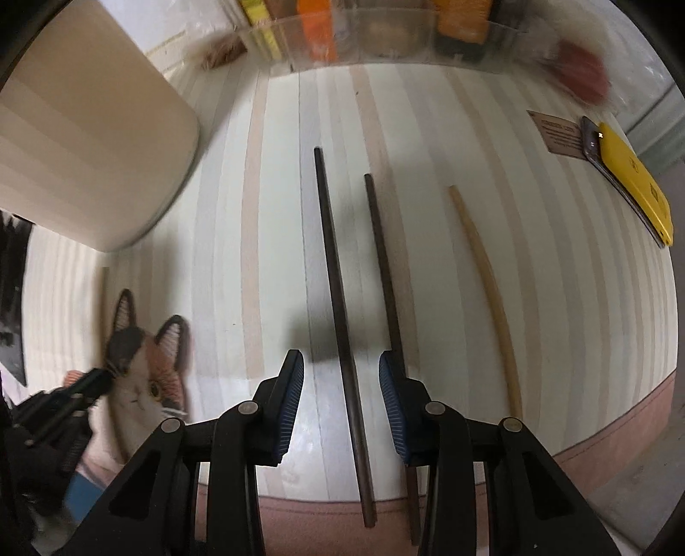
**Distance, the dark chopstick at <338, 308> to the spot at pixel <388, 433> (m)? Round it.**
~0.07 m.

**Camera distance of the spot at pixel <185, 178> (m)? Round it.**
~0.16 m.

**Between the spot at pixel <429, 146> and the spot at pixel <411, 484>, which is further from where the shot was taken?**
The spot at pixel <429, 146>.

**What's the depth to the dark chopstick at <338, 308> (m)? Round it.**
~0.14 m.

